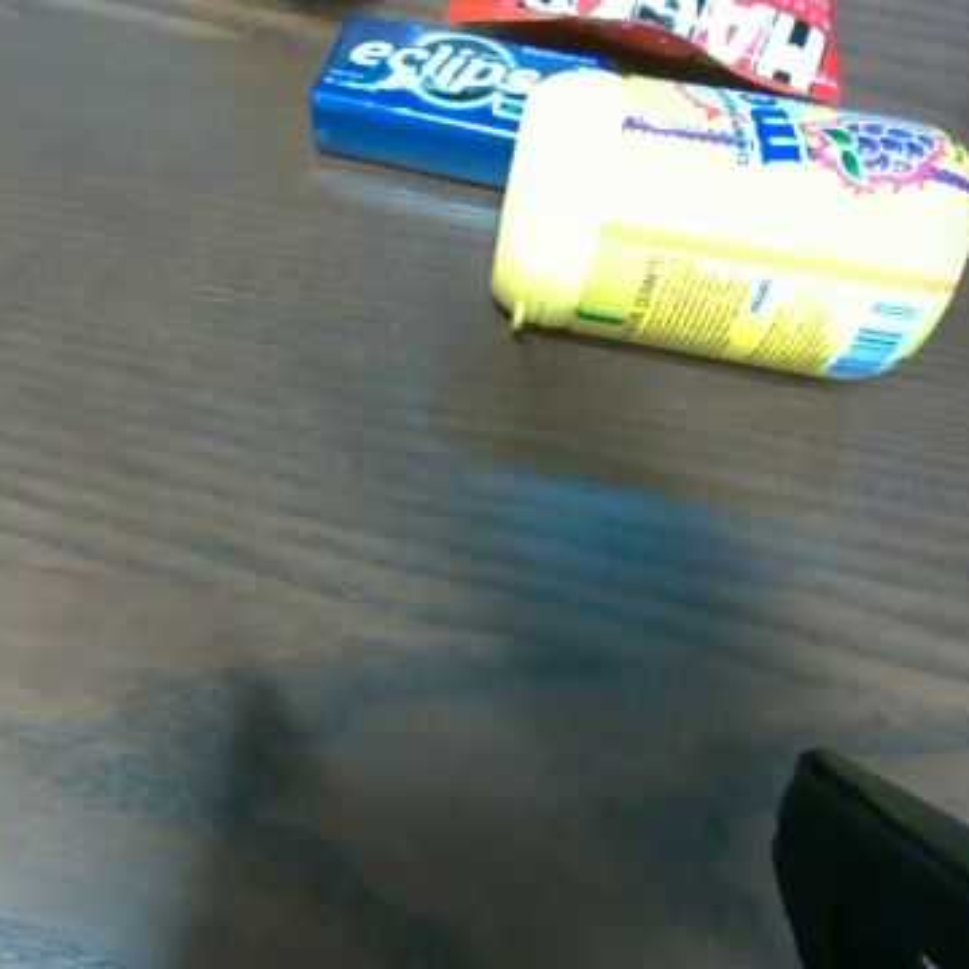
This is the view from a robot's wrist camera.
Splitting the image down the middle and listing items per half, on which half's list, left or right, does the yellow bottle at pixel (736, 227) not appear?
Left.
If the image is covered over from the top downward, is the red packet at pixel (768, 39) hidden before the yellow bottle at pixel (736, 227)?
Yes.
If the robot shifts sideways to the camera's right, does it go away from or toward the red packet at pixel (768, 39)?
Toward.
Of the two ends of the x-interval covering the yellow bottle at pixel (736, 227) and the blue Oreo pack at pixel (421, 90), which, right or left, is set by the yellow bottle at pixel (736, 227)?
Right.
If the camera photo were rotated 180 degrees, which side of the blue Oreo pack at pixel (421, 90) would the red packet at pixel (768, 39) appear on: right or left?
Left.
